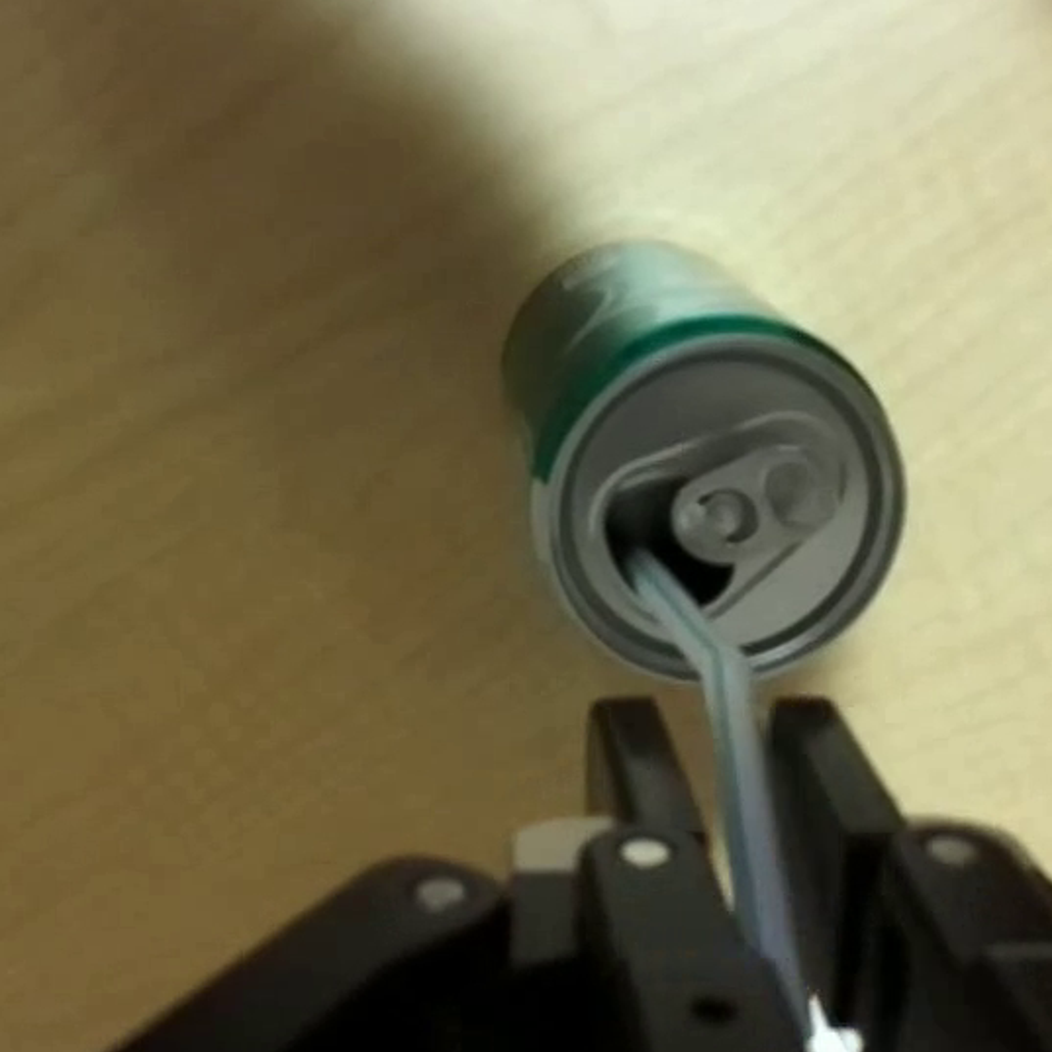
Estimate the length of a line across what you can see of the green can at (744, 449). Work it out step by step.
Physical size ≈ 5.3 cm
Edge pixels: (529, 491), (888, 422)
Size in pixels = √((888 - 529)² + (491 - 422)²) = 366 px
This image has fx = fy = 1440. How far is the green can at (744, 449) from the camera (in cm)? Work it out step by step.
Depth = focal length × physical size / size in pixels = 1440 × 5.3 / 366 = 20.9 cm
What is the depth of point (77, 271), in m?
0.30
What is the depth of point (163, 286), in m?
0.30
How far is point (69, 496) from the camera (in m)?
0.32
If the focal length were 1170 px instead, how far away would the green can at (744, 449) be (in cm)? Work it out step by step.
Depth = focal length × physical size / size in pixels = 1170 × 5.3 / 366 = 16.9 cm
